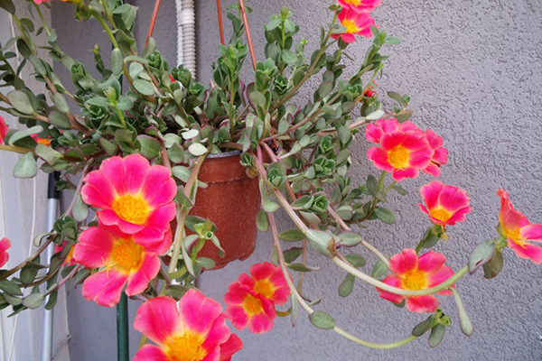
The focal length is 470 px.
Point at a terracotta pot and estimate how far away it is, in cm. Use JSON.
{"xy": [228, 207], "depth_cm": 39.9}
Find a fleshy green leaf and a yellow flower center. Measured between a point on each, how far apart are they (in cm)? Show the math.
Fleshy green leaf: at (462, 315), depth ≈ 28.0 cm
Yellow flower center: at (132, 208), depth ≈ 27.8 cm
Difference in the image plane ≈ 20.5 cm
Depth difference = 28.0 − 27.8 = 0.2 cm
Total distance = √(difference in the image plane² + depth difference²) = √(20.5² + 0.2²) = 20.5 cm
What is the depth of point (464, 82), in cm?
45.1
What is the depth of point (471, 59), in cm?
44.5
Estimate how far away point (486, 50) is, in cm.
43.7
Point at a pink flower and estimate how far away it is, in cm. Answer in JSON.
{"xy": [116, 263], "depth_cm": 28.0}
